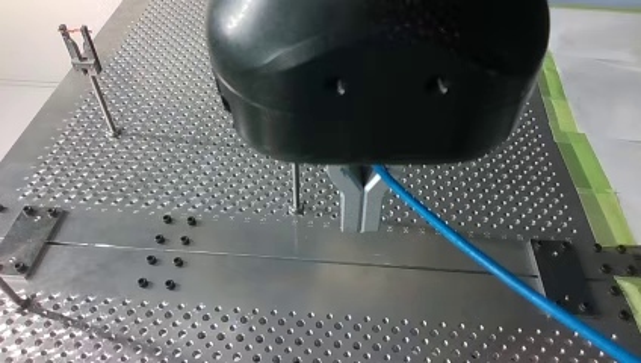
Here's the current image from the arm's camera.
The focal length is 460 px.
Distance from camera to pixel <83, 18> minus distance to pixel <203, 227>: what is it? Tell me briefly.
About 104.7 centimeters further away.
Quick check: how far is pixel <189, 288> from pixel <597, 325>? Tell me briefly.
~44.7 centimeters
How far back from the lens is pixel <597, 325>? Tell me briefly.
Estimated at 49.7 centimeters.
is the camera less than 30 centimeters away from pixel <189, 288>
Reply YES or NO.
NO
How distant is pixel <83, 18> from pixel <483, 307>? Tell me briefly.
About 168.2 centimeters.
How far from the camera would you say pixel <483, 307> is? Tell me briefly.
About 50.8 centimeters from the camera.
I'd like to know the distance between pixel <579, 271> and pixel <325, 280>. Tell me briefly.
I get 29.7 centimeters.
